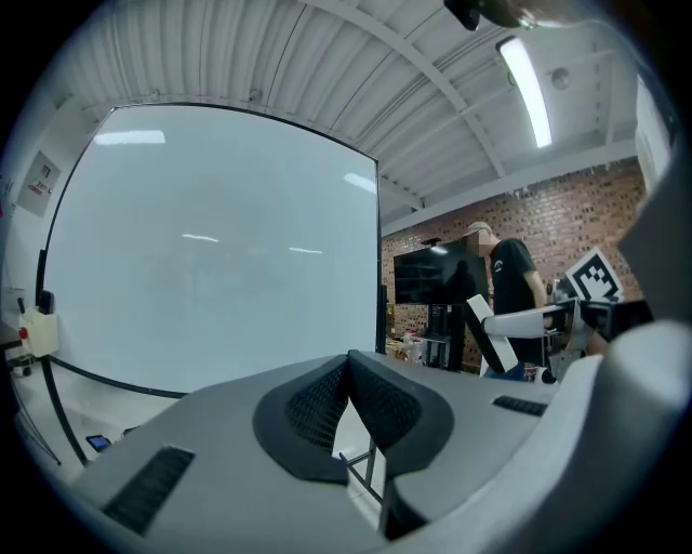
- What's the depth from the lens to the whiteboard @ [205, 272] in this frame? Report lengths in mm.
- 287 mm.
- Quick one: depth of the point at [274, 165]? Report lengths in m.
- 0.371 m.
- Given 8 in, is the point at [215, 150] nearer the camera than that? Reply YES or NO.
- NO.
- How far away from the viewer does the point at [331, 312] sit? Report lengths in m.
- 0.442 m.
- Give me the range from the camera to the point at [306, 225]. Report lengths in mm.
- 421 mm.
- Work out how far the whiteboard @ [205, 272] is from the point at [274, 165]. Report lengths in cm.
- 32.5 cm.
